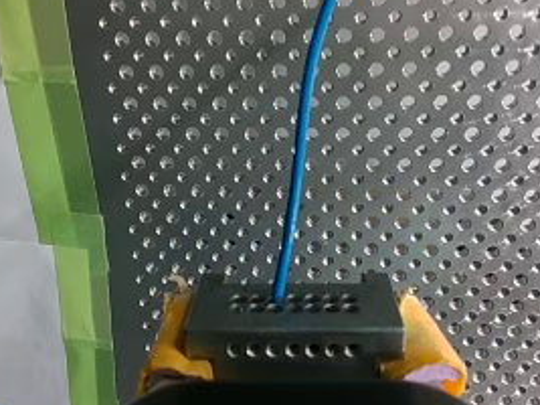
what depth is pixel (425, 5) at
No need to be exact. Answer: Approximately 360 millimeters.
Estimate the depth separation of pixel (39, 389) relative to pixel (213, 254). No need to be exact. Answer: Approximately 73 millimeters.
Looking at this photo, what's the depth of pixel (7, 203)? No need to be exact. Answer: Approximately 449 millimeters.
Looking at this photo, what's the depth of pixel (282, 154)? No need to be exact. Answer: Approximately 404 millimeters.
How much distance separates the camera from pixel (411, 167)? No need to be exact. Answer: Approximately 394 millimeters.
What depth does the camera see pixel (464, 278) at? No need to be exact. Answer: Approximately 417 millimeters.
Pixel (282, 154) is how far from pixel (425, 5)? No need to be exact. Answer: Approximately 125 millimeters.
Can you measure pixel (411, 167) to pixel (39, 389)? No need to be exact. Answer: Approximately 358 millimeters.
